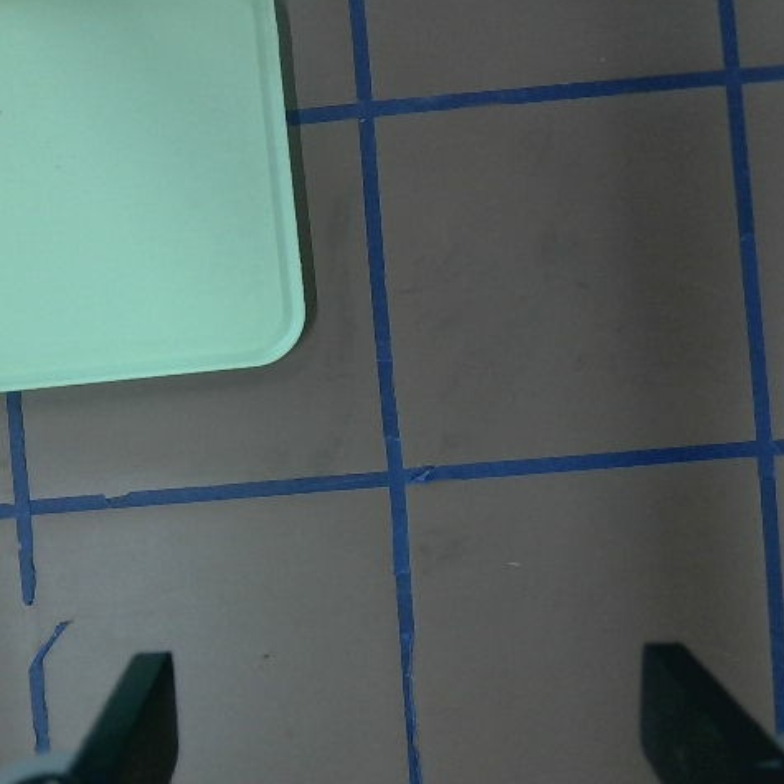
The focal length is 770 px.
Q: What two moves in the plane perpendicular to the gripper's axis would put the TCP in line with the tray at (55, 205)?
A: Left by 202 mm, then up by 141 mm.
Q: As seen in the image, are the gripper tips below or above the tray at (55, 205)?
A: Below.
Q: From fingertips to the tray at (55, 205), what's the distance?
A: 424 mm.
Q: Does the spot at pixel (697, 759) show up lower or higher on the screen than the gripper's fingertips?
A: Lower.
